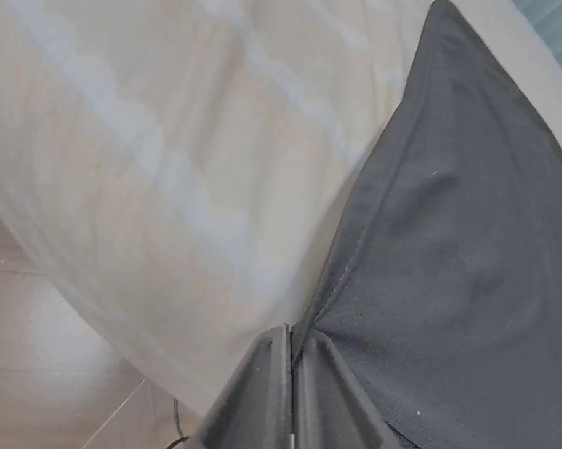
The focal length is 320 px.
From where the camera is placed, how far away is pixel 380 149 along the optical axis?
0.515ft

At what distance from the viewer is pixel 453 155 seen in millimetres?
193

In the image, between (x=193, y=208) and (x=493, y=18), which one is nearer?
(x=193, y=208)

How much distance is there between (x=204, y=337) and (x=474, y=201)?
0.184m

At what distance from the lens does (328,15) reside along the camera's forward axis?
0.588 feet

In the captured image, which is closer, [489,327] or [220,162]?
[220,162]

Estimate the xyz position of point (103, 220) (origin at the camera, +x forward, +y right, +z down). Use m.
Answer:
(0.109, -0.065, 0.000)

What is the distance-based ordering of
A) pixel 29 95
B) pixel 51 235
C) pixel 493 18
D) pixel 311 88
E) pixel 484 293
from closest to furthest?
pixel 29 95
pixel 51 235
pixel 311 88
pixel 484 293
pixel 493 18

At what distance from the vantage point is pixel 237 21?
139 mm

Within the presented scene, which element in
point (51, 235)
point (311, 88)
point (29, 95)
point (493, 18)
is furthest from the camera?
point (493, 18)

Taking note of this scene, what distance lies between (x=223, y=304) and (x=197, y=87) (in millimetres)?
87

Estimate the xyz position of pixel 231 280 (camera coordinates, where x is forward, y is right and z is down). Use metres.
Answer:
(0.116, -0.018, 0.021)

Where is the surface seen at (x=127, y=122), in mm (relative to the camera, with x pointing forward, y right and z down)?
(107, -57, -36)

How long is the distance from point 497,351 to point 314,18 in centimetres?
23.3

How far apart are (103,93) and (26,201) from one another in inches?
2.45

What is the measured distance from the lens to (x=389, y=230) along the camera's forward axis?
144 mm

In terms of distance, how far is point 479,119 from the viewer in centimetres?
23.6

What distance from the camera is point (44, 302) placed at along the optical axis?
1.331 feet

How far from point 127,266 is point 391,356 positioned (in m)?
0.113

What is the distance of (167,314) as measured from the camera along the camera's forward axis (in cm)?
12.0

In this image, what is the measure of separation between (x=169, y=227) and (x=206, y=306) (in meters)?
0.032

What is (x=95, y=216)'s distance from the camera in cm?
10.9

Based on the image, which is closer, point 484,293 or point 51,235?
point 51,235
